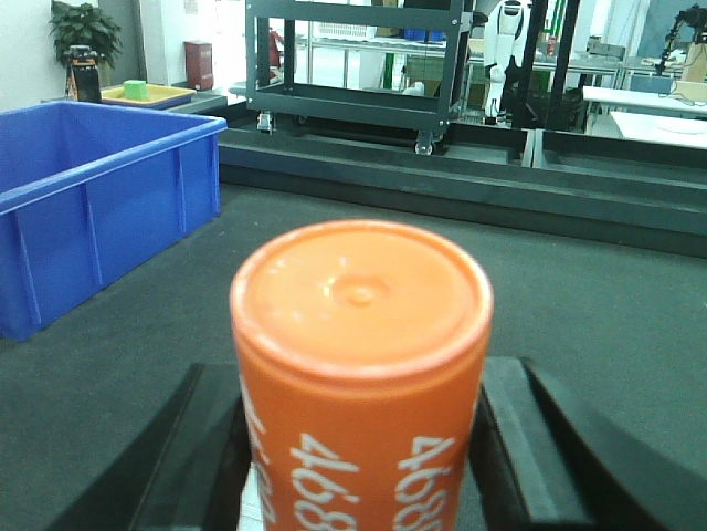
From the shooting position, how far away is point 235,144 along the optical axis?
47.44 inches

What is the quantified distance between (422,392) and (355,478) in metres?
0.020

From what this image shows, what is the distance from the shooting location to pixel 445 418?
89 mm

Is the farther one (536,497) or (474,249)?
(474,249)

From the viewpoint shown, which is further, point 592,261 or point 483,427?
point 592,261

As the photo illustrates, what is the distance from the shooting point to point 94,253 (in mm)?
696

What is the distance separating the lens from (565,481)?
79 mm

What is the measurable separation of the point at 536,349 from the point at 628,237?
15.50 inches

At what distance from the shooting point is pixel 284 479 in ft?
0.317

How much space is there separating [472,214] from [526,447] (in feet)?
3.105

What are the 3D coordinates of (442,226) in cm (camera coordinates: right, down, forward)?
(16.1, -3.9, 99.0)

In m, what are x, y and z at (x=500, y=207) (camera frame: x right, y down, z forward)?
(0.264, -0.073, 0.986)

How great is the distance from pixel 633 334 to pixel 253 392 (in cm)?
71.3

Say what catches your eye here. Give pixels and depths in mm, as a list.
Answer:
- small orange cylinder capacitor [361,366]: 81 mm

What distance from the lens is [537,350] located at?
2.155 ft

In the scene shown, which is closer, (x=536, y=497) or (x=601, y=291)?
(x=536, y=497)

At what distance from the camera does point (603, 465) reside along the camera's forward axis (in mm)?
76

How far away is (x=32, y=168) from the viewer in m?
0.951
